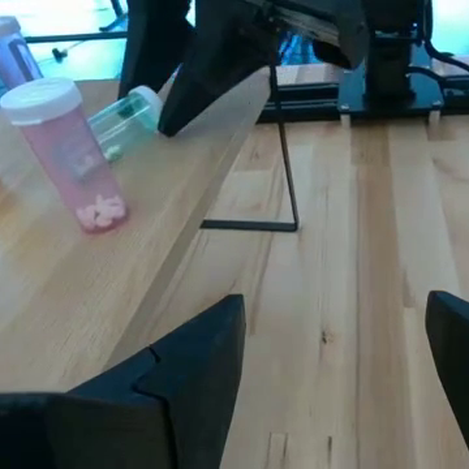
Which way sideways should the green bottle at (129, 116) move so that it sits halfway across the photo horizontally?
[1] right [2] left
[1] right
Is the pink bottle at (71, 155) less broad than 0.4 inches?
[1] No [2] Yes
[1] No
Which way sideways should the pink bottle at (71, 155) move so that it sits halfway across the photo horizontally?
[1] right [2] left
[1] right
